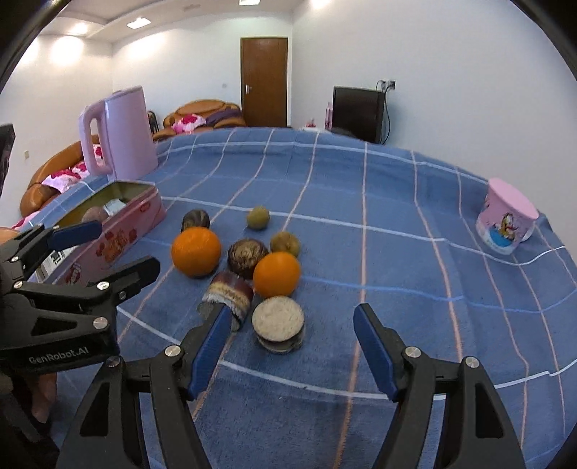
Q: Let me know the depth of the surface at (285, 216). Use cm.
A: Roughly 26.5 cm.
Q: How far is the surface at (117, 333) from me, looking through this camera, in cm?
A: Roughly 13.4 cm.
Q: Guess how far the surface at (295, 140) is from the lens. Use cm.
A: About 36.6 cm.
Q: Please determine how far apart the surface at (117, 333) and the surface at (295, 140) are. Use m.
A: Roughly 0.384 m in a straight line.
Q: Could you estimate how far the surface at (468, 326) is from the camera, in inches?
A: Its depth is about 5.3 in.
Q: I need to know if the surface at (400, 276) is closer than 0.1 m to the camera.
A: no
